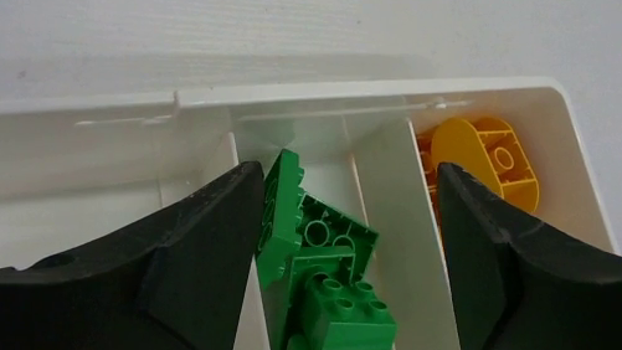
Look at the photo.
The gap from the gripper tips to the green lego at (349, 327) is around 8 centimeters.
